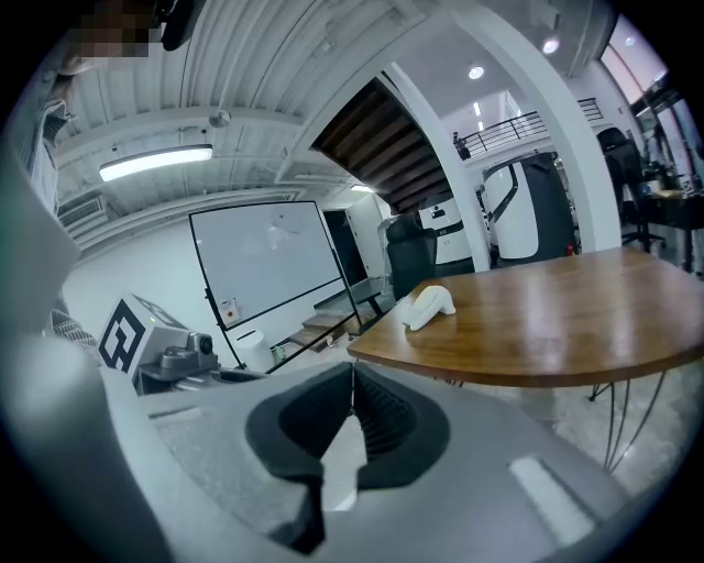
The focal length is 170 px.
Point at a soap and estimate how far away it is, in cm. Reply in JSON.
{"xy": [427, 306], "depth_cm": 42.1}
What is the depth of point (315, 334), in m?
2.338
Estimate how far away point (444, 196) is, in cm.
167.6
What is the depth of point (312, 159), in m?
2.197
